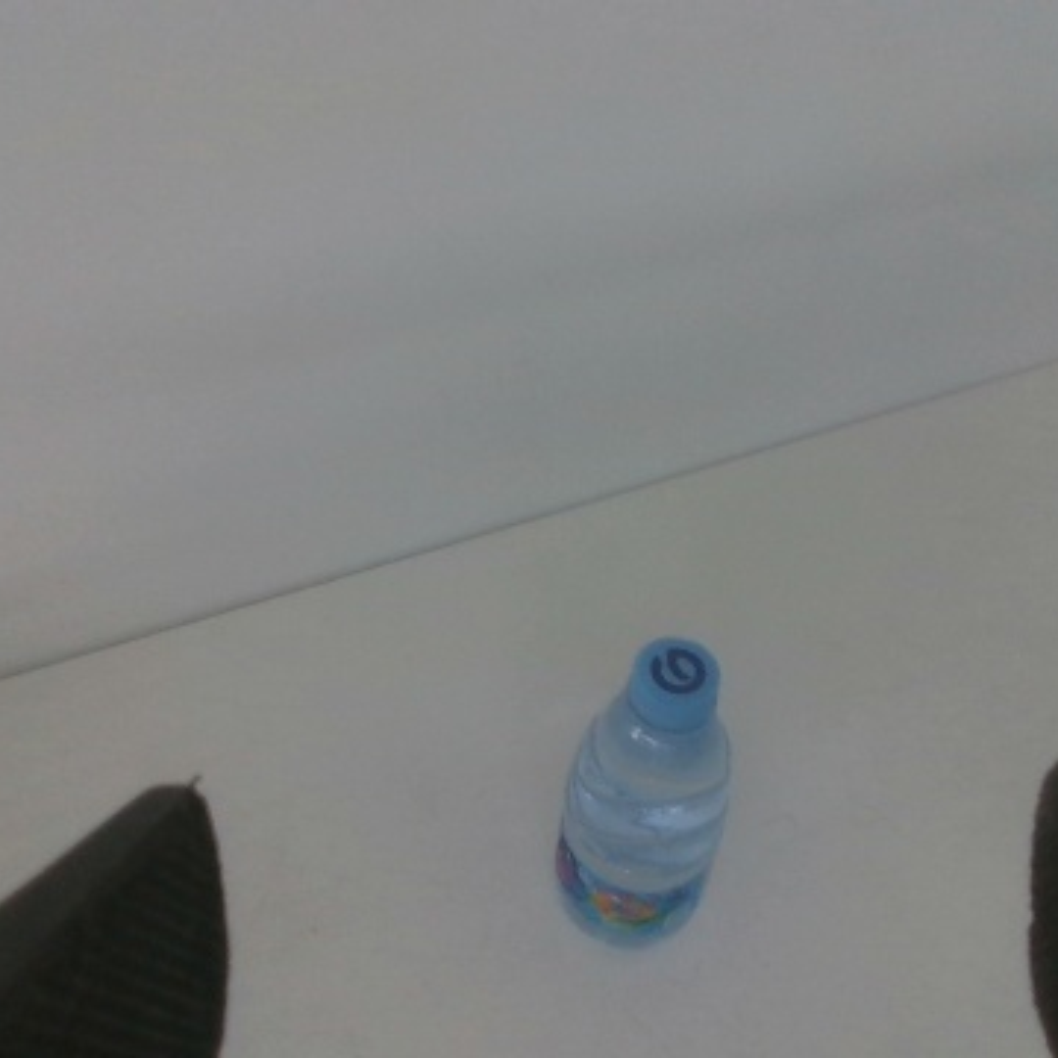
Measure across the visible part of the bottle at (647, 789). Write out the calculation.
True size ≈ 6.0 cm
Opposite edges: (568, 773), (726, 805)
Size in pixels = √((726 − 568)² + (805 − 773)²) = 161 px
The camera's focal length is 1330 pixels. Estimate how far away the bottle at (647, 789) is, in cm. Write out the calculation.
Depth = focal length × true size / size in pixels = 1330 × 6.0 / 161 = 49.6 cm
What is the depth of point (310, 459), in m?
0.63
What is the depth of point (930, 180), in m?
0.68
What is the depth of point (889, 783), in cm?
64.2
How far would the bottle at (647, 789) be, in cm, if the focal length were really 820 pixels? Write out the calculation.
Depth = focal length × true size / size in pixels = 820 × 6.0 / 161 = 30.6 cm
